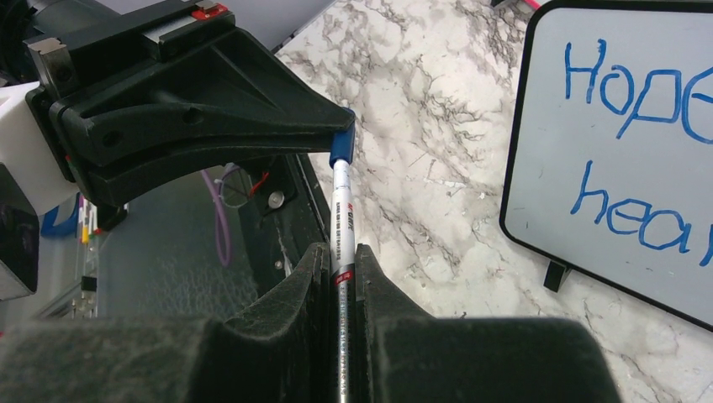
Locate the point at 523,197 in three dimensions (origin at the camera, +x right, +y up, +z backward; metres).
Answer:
(0.145, 0.005, -0.320)

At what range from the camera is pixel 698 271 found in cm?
24.6

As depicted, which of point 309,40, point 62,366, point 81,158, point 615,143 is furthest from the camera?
point 309,40

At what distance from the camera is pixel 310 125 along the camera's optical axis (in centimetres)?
18.5

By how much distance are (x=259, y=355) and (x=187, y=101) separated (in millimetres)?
145

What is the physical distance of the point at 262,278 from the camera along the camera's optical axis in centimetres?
51.7

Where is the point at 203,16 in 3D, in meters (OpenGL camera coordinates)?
(-0.075, 0.091, -0.175)

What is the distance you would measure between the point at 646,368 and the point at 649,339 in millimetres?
23

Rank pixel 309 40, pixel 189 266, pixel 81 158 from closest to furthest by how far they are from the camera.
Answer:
1. pixel 81 158
2. pixel 189 266
3. pixel 309 40

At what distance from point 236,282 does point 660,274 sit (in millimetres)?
491

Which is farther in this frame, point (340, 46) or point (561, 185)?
point (340, 46)

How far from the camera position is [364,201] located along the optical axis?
480 mm

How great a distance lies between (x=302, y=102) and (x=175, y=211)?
579mm

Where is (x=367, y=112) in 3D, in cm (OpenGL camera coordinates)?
(1.2, 13.3, -53.3)

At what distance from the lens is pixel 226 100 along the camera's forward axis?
0.179 m

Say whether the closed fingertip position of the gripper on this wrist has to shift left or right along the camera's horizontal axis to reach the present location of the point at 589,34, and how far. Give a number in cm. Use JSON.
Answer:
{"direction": "right", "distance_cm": 14.7}

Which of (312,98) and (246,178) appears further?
(246,178)

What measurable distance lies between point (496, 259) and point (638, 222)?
0.451ft

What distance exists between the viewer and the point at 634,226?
0.860ft

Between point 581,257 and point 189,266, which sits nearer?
point 581,257

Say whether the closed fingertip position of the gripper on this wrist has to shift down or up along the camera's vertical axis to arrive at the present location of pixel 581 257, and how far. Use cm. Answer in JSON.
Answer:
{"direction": "down", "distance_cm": 2.6}

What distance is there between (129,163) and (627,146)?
0.291 metres

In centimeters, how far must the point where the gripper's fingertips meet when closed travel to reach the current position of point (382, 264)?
29.4

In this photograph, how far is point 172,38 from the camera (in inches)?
6.27

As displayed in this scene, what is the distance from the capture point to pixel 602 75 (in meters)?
0.229

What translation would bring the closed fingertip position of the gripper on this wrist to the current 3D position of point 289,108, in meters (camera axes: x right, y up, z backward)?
(-0.030, 0.068, -0.038)

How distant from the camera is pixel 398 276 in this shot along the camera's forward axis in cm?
42.1
